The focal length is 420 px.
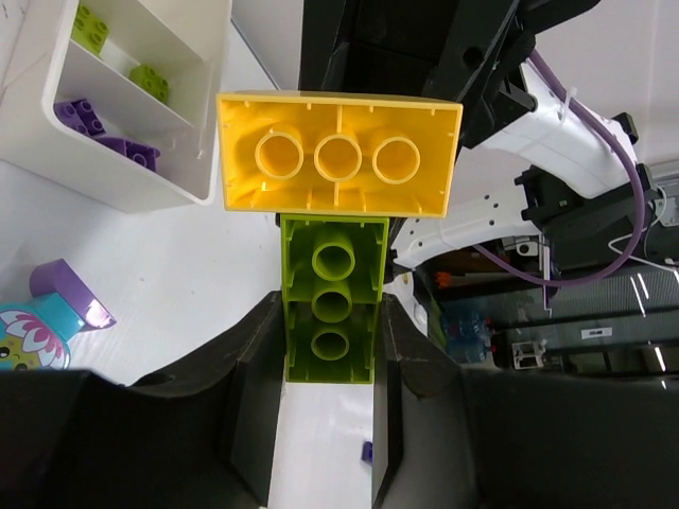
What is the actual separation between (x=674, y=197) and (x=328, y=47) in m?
0.919

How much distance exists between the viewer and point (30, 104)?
0.260m

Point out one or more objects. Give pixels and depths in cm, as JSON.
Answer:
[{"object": "yellow brick", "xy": [340, 154], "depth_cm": 11.2}]

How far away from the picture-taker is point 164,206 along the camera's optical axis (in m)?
0.361

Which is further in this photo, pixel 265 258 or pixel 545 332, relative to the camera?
pixel 545 332

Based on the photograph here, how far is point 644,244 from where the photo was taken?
752 mm

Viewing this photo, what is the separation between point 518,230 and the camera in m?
0.503

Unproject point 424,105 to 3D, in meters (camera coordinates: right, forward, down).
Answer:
(0.021, 0.104, -0.038)

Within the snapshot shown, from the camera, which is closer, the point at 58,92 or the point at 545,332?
the point at 58,92

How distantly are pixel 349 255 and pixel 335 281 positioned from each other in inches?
0.40

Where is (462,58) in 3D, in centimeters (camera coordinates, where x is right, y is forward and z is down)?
(4.6, 15.6, -7.5)

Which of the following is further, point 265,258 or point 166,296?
point 265,258

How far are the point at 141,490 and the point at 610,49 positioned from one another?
79.5 cm

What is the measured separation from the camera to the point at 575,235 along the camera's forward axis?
0.479 meters

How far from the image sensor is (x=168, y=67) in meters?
0.427

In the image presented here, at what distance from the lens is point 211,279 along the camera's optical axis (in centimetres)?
47.3

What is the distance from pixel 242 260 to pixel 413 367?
1.529ft

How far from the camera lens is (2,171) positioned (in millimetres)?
304
